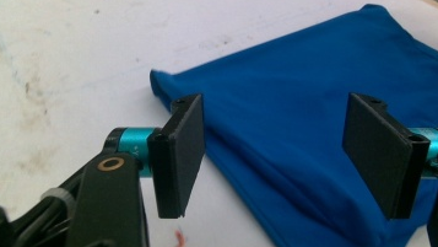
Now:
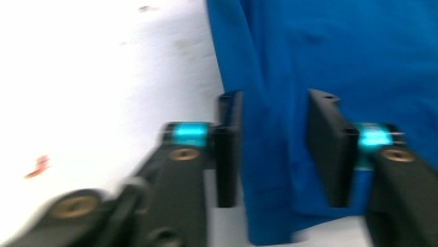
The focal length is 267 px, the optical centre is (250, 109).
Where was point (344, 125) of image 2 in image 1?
on the gripper
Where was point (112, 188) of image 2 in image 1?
[242, 245]
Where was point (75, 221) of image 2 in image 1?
on the gripper
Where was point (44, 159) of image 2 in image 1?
[179, 232]
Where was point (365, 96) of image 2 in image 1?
hidden
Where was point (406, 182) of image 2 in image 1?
on the gripper
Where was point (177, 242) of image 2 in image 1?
on the gripper
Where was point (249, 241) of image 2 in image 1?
out of view
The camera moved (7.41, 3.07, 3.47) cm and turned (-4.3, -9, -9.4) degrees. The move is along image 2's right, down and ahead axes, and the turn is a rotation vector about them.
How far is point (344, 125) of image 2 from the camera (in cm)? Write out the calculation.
In image 1: it moves with the camera, so can't triangulate
Estimated depth ≈ 8.1 cm
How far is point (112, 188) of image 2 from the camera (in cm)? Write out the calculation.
In image 1: (242, 245)
Lens distortion: small
Corrected for the turn = (242, 245) rotated by (4.3, 9, 9.4) degrees = (264, 221)
Shift in x = 264 - 112 = 152 px
Pixels from centre = 264 - 250 = 14 px
Depth = (focal length · move right - pixels from centre · move ahead) / shift = (267 · 7.41 - 14 · 3.47) / 152 = (1978.47 - 48.58) / 152 = 1929.89 / 152 = 12.7 cm
